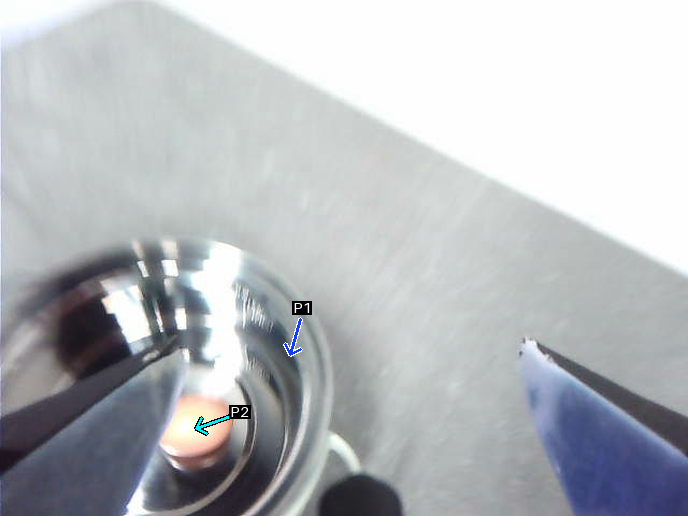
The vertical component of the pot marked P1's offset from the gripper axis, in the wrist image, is 133 millimetres down.
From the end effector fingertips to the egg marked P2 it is 318 millimetres.
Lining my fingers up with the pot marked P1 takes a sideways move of 47 millimetres left.
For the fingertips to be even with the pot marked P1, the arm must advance 205 millimetres.
